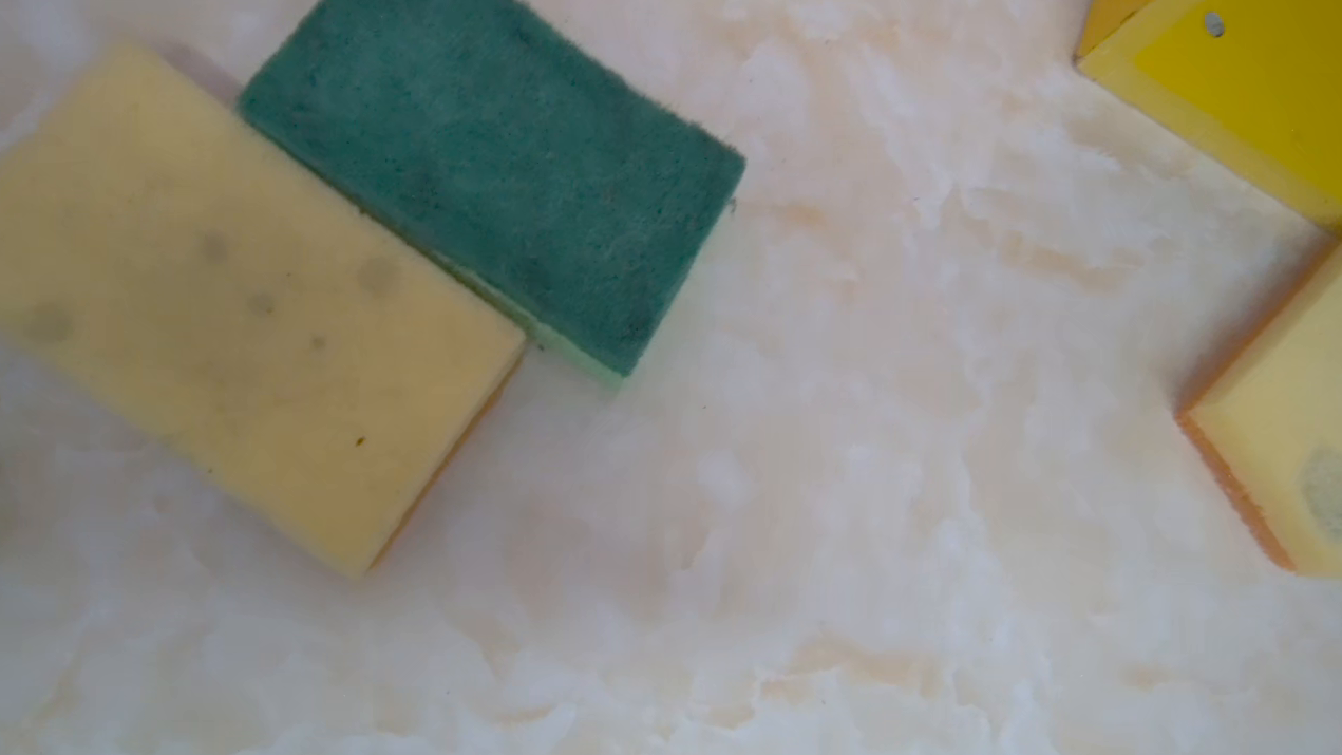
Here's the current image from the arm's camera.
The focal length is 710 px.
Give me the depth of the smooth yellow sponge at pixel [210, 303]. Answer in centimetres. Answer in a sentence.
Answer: The z-distance from the camera to the smooth yellow sponge at pixel [210, 303] is 16.5 cm.
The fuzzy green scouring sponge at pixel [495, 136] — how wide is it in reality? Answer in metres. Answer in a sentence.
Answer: To fit around the fuzzy green scouring sponge at pixel [495, 136], the fingers should spread 0.069 m.
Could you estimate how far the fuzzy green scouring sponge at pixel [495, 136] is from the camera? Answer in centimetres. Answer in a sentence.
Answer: The fuzzy green scouring sponge at pixel [495, 136] lies at roughly 18.7 cm from the camera.
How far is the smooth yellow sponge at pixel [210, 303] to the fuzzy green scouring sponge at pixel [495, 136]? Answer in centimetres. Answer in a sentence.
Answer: The direct distance between the smooth yellow sponge at pixel [210, 303] and the fuzzy green scouring sponge at pixel [495, 136] works out to 7.9 cm.
